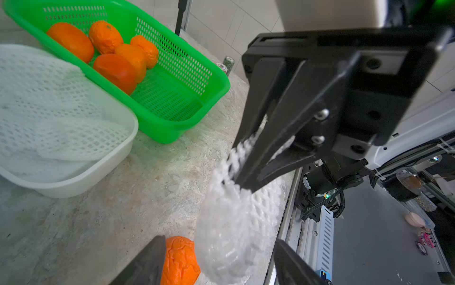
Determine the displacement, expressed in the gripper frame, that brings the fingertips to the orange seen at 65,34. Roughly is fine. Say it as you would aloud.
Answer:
Left: twelve inches, then up: five inches, then forward: twelve inches
